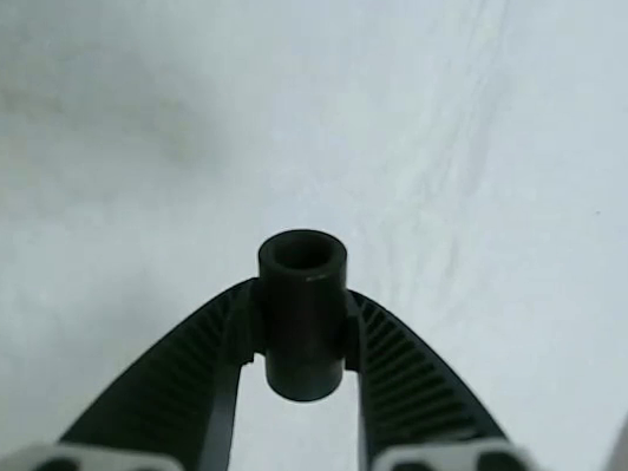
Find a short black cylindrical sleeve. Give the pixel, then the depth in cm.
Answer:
(305,338), 12.2 cm

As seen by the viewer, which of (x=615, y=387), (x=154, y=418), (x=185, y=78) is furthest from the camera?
(x=615, y=387)

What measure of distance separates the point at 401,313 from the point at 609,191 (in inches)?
3.57

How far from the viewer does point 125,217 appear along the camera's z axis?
0.187 m

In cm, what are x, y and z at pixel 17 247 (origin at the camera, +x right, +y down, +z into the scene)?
(-10.2, 0.4, 18.5)

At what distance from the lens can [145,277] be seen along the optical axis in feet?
0.625

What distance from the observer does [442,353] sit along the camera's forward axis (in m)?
0.205

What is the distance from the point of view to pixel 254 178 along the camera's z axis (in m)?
0.188

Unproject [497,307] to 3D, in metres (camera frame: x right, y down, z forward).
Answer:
(0.070, 0.028, 0.203)

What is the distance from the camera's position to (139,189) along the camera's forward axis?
7.30 inches

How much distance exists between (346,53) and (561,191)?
95 millimetres

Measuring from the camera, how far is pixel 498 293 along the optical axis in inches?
7.97

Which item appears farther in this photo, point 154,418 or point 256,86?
point 256,86

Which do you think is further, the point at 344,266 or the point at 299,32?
the point at 299,32

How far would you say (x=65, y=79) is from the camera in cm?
17.8

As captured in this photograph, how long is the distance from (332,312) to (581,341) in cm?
13.5

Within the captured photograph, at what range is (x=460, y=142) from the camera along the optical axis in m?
0.192

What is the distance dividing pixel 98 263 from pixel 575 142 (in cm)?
17.8
